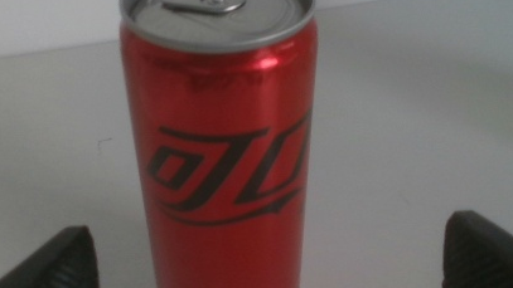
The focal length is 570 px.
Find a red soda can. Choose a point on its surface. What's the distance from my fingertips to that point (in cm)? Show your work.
Where the fingertips would meet: pixel (274, 262), depth: about 11.9 cm
Red soda can: pixel (221, 30), depth: about 15.5 cm
Forward = object depth - fingertip depth = 15.5 - 11.9 = 3.6 cm
Right of the fingertips: about -1.3 cm
Down from the fingertips: about -5.4 cm
Distance = sqrt(forward^2 + right^2 + down^2) = sqrt(3.6^2 + (-1.3)^2 + (-5.4)^2) = 6.6 cm
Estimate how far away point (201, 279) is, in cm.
19.4
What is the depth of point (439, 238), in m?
0.28
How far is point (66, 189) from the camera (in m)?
0.31
